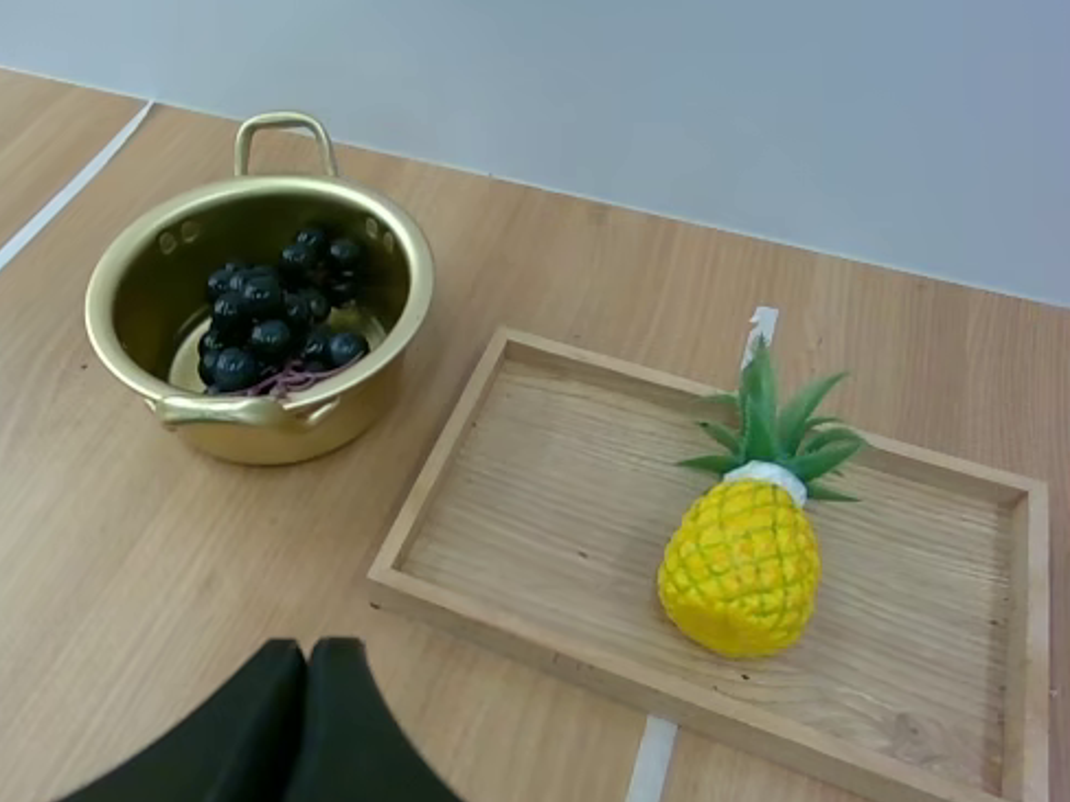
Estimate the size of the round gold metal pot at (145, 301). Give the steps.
Actual span ≈ 16.1 cm
Edges: (171, 200), (378, 418)
Span in the image = √((378 - 171)² + (418 - 200)²) = 301 px
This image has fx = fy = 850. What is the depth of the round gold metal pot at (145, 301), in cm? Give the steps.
Distance = focal length × actual span / span in the image = 850 × 16.1 / 301 = 45.5 cm
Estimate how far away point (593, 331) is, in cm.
47.1
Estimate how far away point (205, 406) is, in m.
0.329
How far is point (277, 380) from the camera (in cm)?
38.4
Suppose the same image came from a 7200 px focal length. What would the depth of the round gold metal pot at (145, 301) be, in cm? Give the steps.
Distance = focal length × actual span / span in the image = 7200 × 16.1 / 301 = 385.1 cm
